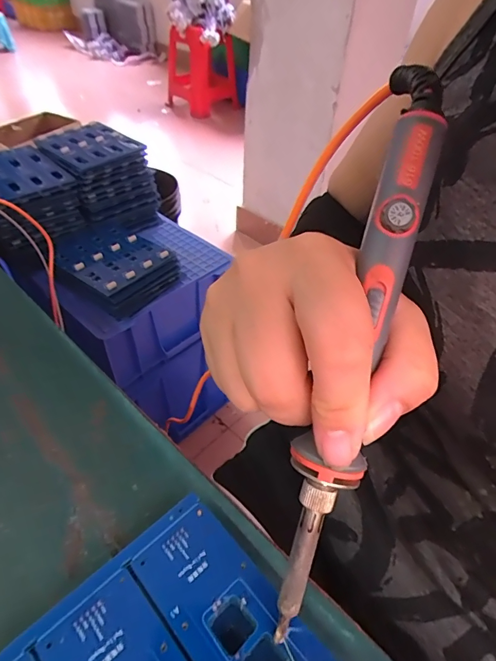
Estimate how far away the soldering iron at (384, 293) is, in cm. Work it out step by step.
Edge pixels: (413, 64), (275, 645)
True span parallel to the image plane ~ 21.4 cm
Apparent span = sqrt((413 - 275)**2 + (645 - 64)**2) = 597 px
Focal length ~ 400 px
Distance from the camera = focal length * true span / apparent span = 400 * 21.4 / 597 = 14.3 cm
